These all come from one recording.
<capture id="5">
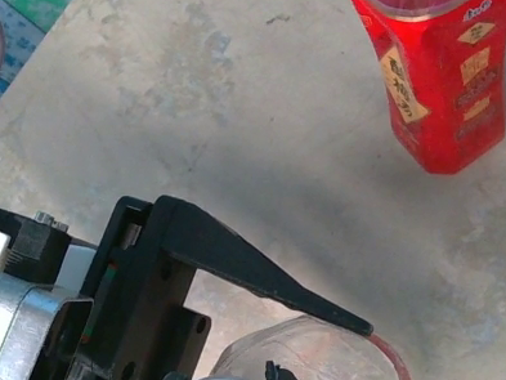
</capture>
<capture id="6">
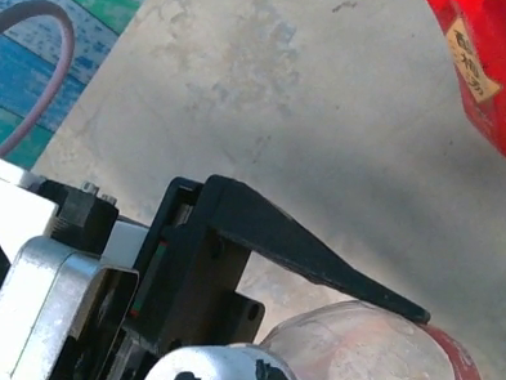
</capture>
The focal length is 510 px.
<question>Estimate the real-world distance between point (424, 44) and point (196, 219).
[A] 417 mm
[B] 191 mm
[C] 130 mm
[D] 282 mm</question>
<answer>[D]</answer>
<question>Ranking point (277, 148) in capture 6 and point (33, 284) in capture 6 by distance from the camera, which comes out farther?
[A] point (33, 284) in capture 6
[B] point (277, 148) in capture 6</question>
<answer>[B]</answer>
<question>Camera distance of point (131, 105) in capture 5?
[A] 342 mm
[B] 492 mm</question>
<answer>[B]</answer>
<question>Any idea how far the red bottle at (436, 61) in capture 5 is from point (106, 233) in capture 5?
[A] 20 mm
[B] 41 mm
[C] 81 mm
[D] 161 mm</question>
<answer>[D]</answer>
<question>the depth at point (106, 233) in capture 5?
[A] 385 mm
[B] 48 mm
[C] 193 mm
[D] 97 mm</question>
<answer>[C]</answer>
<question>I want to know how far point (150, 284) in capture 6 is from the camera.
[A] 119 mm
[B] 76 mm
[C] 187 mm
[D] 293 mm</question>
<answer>[C]</answer>
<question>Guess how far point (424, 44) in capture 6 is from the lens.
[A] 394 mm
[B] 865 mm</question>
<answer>[A]</answer>
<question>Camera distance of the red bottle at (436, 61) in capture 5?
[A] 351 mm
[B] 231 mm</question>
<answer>[B]</answer>
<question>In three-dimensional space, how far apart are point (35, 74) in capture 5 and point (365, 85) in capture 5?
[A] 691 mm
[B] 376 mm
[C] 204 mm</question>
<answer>[B]</answer>
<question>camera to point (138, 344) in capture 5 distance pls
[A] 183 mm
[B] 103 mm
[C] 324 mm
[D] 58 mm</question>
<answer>[A]</answer>
